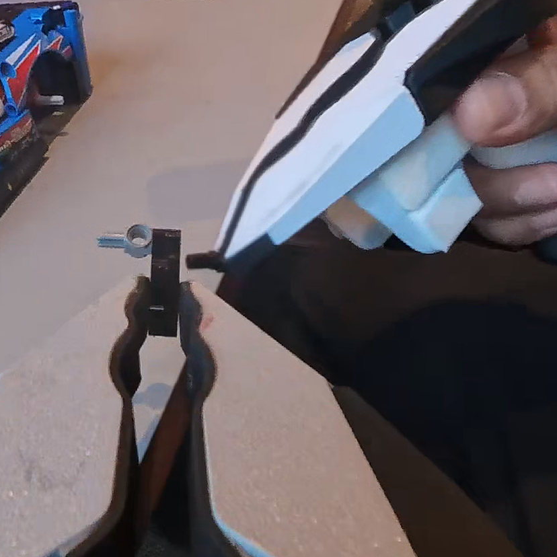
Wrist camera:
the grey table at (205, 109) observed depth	13.0 in
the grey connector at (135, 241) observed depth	6.0 in
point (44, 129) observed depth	12.4 in
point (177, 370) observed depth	7.3 in
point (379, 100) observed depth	6.2 in
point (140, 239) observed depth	6.0 in
